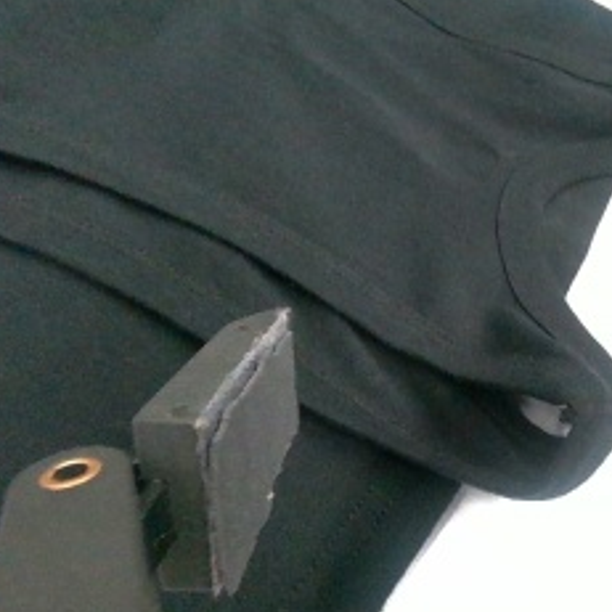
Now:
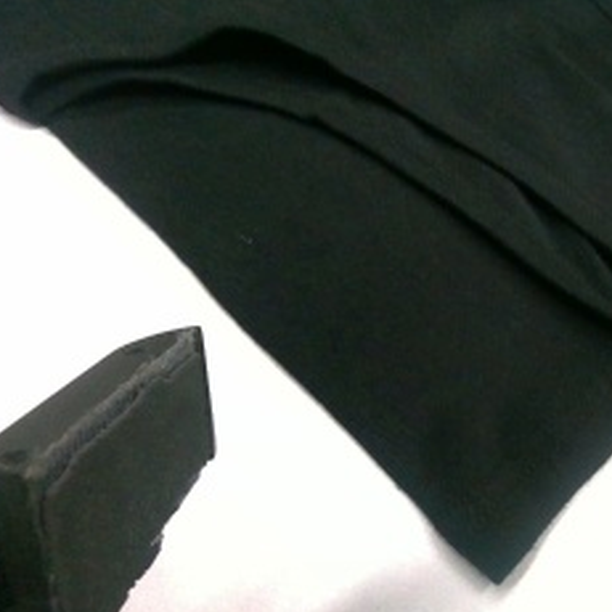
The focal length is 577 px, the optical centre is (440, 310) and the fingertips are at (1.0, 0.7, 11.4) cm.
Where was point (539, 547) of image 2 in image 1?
out of view
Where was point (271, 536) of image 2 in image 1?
out of view
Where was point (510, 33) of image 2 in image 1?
[242, 27]
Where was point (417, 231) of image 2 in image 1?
[109, 360]
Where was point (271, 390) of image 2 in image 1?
out of view
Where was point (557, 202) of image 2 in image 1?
[303, 275]
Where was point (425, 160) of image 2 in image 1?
[119, 249]
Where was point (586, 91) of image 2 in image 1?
[344, 95]
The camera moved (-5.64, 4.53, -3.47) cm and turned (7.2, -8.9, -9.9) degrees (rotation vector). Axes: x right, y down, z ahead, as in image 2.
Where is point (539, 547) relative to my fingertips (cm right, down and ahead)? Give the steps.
Match in image 1: out of view, so can't triangulate
Depth ≈ 14.1 cm
Right of the camera = (x - centre x) * depth / focal length = (539 - 440) * 14.1 / 577 = 2.4 cm
Down from the camera = (y - centre y) * depth / focal length = (547 - 310) * 14.1 / 577 = 5.8 cm
Offset = (right, down, depth) - fingertips = (2.4, 5.8, 14.1) - (1.0, 0.7, 11.4) = (1.4, 5.1, 2.7) cm
Between the fingers? no
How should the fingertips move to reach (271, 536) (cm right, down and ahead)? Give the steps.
Match in image 1: out of view, so can't triangulate
Depth ≈ 12.8 cm
Right of the camera = (x - centre x) * depth / focal length = (271 - 440) * 12.8 / 577 = -3.7 cm
Down from the camera = (y - centre y) * depth / focal length = (536 - 310) * 12.8 / 577 = 5.0 cm
Offset = (right, down, depth) - fingertips = (-3.7, 5.0, 12.8) - (1.0, 0.7, 11.4) = (-4.7, 4.3, 1.4) cm
Between the fingers? no
